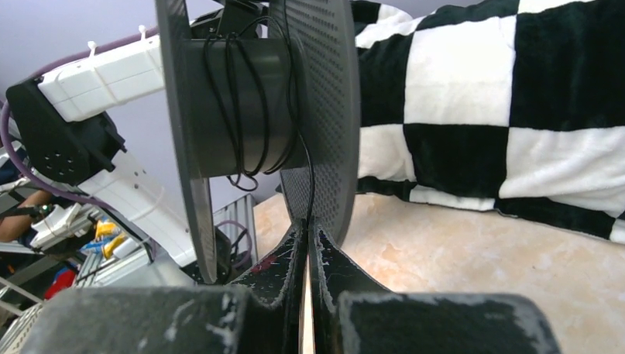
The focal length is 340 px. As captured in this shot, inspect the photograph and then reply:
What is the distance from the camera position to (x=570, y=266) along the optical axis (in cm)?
40.8

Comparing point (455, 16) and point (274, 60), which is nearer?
point (274, 60)

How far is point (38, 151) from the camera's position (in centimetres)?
38.6

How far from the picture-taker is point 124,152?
18.02 inches

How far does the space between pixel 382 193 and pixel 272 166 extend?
478 mm

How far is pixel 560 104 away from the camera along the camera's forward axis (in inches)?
15.70

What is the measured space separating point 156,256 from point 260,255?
35.2cm

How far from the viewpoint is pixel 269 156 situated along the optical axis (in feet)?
0.64

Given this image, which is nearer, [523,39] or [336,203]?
[336,203]

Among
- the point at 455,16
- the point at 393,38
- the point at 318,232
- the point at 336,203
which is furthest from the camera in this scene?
the point at 393,38

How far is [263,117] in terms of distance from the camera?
0.593 feet

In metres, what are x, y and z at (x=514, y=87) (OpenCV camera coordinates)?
(0.264, -0.116, 0.429)

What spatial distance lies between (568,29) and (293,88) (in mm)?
410

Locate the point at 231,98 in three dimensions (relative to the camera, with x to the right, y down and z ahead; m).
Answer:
(-0.042, -0.041, 0.176)

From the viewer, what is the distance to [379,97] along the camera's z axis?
547 mm

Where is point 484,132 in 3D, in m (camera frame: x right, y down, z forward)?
(0.241, -0.063, 0.464)

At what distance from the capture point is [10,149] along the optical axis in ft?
1.32

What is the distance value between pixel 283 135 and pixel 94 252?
1133 millimetres

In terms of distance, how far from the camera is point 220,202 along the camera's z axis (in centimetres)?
89.4

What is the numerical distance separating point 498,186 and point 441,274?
0.15 m

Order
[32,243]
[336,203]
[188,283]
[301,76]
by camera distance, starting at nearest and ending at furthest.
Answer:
[336,203]
[301,76]
[188,283]
[32,243]

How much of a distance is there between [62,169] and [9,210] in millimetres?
534

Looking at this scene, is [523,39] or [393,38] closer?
[523,39]
